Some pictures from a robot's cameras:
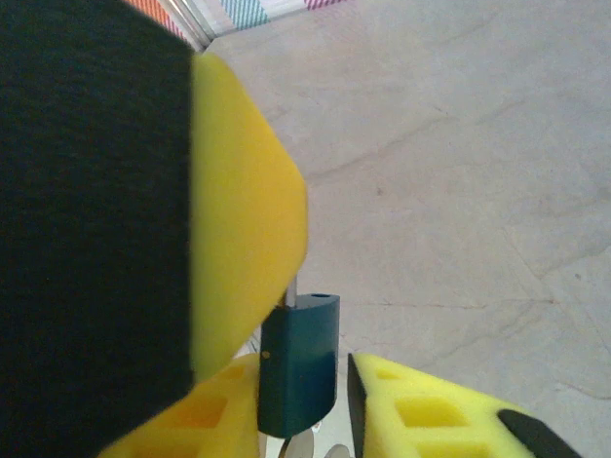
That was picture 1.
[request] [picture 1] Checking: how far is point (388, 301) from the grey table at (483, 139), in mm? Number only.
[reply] 155
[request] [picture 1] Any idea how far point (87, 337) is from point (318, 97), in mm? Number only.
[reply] 456
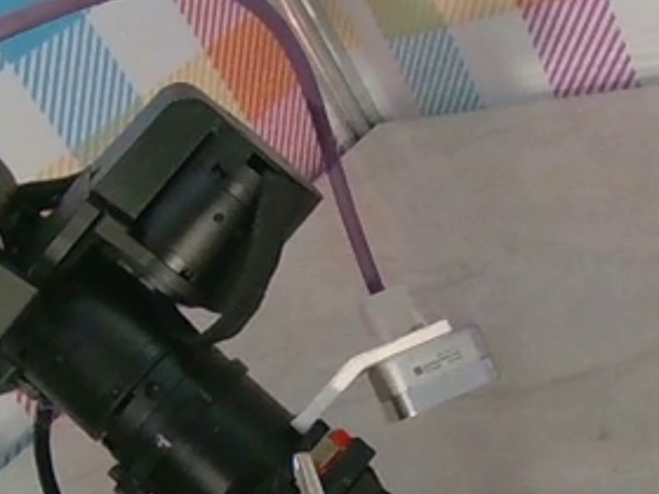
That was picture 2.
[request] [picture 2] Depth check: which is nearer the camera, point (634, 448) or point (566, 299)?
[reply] point (634, 448)
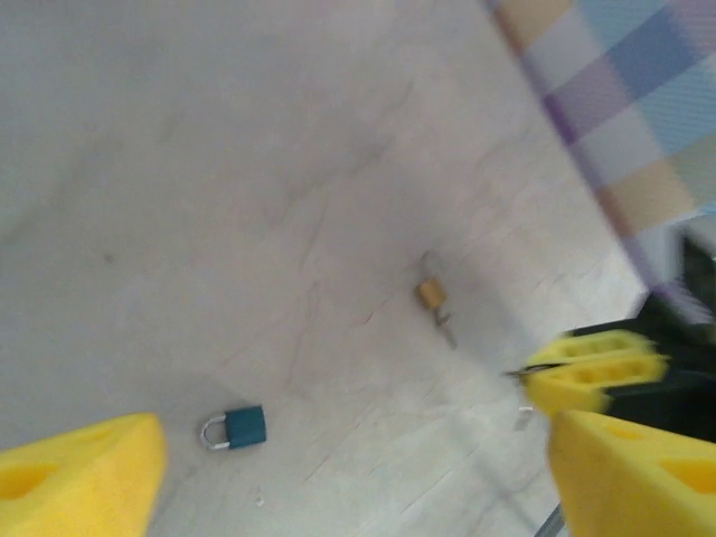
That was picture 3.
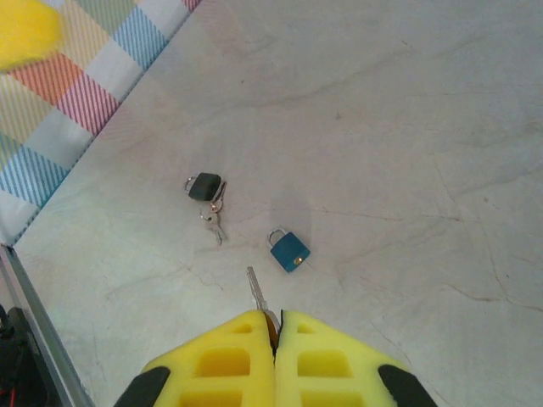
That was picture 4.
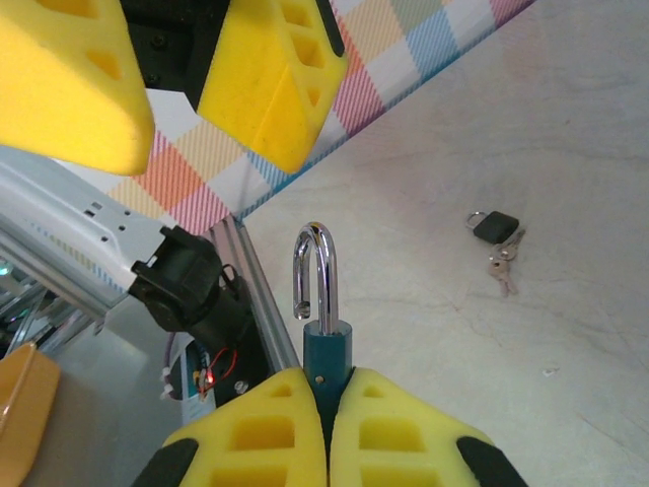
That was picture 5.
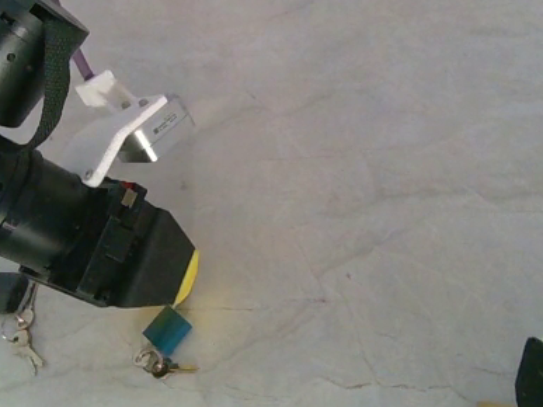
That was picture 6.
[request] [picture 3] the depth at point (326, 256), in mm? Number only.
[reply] 374
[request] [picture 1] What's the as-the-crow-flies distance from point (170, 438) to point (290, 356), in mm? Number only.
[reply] 25
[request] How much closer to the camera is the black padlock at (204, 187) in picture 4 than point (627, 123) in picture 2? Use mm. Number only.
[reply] 339
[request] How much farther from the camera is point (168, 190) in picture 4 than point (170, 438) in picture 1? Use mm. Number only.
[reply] 357
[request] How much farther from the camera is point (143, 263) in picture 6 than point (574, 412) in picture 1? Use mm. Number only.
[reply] 103
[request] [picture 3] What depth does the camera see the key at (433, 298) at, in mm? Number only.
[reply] 404
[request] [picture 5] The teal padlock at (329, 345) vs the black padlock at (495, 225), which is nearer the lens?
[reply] teal padlock
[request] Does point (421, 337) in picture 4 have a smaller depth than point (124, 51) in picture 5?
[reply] no
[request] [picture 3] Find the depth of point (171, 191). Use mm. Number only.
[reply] 326
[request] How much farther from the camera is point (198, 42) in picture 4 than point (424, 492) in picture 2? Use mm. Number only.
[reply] 128
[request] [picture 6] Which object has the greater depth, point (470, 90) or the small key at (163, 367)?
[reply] point (470, 90)
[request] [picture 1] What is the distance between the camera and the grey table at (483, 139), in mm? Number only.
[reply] 308
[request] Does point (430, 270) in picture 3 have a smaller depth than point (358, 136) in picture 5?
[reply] yes
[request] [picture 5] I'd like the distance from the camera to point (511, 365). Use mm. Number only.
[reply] 290
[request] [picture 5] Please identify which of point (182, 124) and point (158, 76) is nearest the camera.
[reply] point (158, 76)
